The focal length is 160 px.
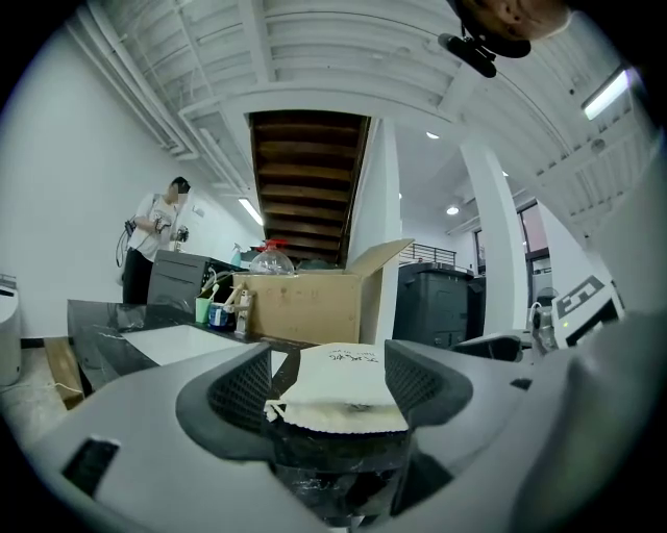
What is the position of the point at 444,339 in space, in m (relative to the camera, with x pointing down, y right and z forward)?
(0.462, 0.706, 0.812)

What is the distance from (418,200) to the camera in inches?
144.59

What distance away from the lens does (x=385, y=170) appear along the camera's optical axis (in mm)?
1020

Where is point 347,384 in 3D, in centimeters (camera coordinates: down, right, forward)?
(18.5, 2.5, 21.1)

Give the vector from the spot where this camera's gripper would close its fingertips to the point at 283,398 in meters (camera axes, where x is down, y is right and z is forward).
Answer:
(0.136, -0.076, 0.071)

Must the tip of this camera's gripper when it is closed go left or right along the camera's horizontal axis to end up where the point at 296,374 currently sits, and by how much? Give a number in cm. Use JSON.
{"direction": "left", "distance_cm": 9.0}

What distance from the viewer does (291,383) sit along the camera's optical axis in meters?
0.28

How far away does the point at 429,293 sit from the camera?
880mm

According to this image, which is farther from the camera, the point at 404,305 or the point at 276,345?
the point at 404,305

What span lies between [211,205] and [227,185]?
1.889 ft

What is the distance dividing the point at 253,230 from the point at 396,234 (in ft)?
15.49

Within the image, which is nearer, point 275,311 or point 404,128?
point 275,311

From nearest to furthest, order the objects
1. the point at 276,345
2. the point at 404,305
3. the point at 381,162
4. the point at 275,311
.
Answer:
the point at 276,345 → the point at 275,311 → the point at 404,305 → the point at 381,162

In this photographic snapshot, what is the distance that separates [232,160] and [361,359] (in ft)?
9.77

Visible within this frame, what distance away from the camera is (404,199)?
12.245ft

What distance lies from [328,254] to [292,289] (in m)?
2.31

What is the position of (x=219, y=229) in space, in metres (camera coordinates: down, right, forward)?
(-0.815, -2.474, 2.998)

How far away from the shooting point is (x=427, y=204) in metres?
3.75

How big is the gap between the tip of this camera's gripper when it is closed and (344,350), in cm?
27.4

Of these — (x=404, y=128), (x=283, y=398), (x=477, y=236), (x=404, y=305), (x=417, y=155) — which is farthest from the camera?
(x=477, y=236)

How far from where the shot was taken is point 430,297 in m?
0.87

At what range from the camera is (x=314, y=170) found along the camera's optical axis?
1774 mm

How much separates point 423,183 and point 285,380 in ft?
13.05

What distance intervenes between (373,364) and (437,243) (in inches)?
263.52

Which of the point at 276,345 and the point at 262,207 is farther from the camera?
the point at 262,207

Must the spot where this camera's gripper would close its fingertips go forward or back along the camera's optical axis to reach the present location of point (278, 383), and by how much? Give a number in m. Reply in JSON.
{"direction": "forward", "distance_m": 0.163}

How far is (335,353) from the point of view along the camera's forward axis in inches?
12.64
